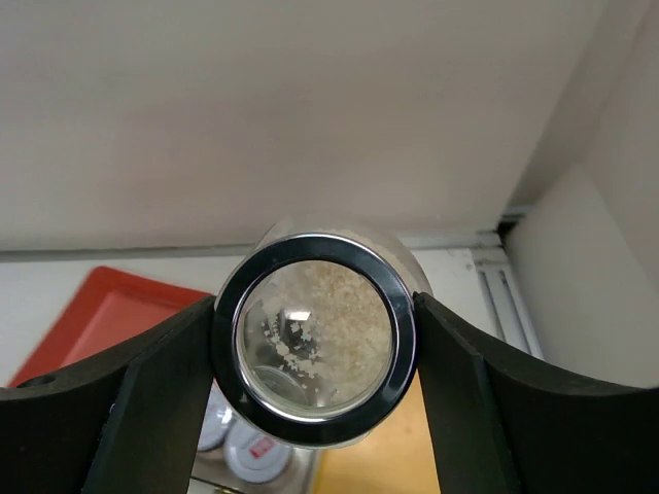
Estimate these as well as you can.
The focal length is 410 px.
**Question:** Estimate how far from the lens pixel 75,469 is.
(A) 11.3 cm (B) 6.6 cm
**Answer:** (B)

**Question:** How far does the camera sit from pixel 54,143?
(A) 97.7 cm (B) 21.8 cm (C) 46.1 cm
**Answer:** (C)

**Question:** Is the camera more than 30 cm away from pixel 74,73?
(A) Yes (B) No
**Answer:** (A)

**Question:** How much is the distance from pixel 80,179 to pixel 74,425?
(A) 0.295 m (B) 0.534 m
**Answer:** (B)

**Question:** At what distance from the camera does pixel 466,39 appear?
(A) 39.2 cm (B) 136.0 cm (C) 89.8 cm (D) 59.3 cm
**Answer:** (A)

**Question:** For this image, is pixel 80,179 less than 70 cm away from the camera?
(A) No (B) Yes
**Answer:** (B)

